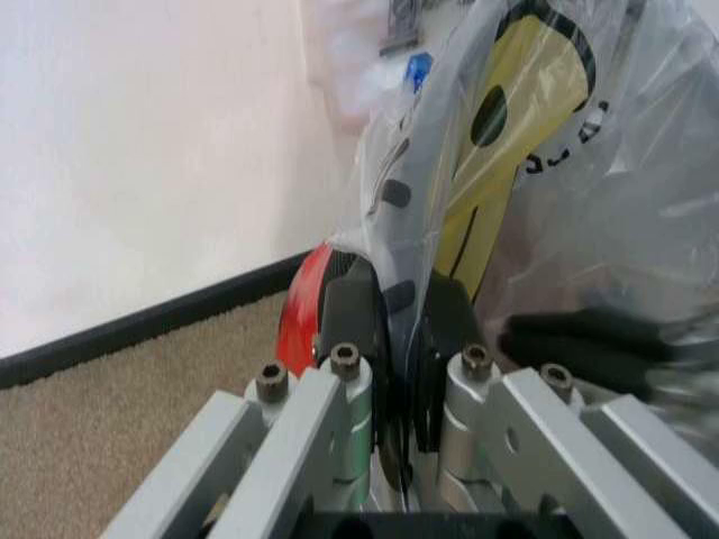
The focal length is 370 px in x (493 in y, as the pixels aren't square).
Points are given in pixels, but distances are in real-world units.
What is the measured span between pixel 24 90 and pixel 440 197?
349 millimetres

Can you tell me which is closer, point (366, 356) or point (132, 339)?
point (366, 356)

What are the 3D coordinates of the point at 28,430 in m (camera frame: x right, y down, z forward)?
(-0.436, 0.157, 0.482)

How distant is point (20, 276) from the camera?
1.314ft

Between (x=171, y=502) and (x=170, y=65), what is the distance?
0.317m

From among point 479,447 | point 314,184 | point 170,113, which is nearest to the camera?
point 479,447

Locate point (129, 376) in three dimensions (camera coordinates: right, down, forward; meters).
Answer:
(-0.317, 0.108, 0.505)

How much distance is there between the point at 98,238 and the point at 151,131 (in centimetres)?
13.1

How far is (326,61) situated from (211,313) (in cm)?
34.5

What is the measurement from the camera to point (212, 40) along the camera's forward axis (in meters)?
0.302

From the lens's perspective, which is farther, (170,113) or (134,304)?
(134,304)

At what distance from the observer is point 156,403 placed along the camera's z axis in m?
0.488

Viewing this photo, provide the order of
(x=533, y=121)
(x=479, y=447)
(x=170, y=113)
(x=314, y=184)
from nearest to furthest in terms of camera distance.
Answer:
(x=479, y=447), (x=533, y=121), (x=170, y=113), (x=314, y=184)

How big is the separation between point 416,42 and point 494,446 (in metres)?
0.303

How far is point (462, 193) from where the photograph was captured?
0.459ft

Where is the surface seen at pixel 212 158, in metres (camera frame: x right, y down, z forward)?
(-0.148, -0.088, 0.374)

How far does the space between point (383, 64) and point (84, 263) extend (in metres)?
0.370

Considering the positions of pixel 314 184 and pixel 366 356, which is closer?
pixel 366 356

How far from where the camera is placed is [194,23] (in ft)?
0.948

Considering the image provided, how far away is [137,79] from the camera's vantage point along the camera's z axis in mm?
303

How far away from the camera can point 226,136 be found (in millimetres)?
361

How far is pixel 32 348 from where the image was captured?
47.9 cm

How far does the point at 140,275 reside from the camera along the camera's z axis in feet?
1.478
